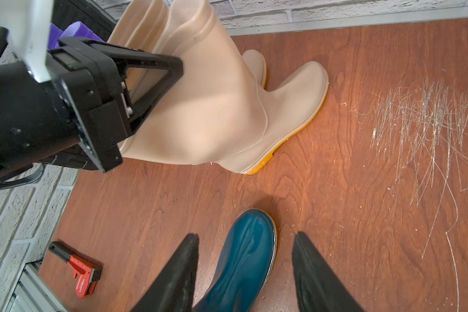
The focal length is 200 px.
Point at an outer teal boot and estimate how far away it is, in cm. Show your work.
Pixel: (247, 255)
Edge pixels: (219, 258), (265, 280)
Span in the image = sqrt((265 - 219)^2 + (280 - 258)^2) = 51 px
Actual span ≈ 7.9 cm
Depth = focal length * actual span / span in the image = 200 * 7.9 / 51 = 31.0 cm
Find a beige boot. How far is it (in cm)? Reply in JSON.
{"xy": [217, 119], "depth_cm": 23.9}
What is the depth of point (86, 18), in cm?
48.1
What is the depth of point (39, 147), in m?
0.13
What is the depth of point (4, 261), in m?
0.56
